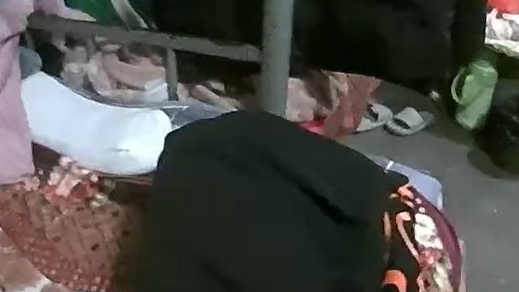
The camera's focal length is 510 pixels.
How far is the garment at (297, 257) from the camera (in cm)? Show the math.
Physical size: about 24.3 cm
Opposite edges: (141, 257), (389, 257)
Apparent size = 389 - 141 = 248 px
Depth = focal length * physical size / apparent size = 510 * 24.3 / 248 = 50.0 cm
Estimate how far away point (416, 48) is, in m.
0.817
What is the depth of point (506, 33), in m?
2.055
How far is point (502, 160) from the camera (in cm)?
206.0
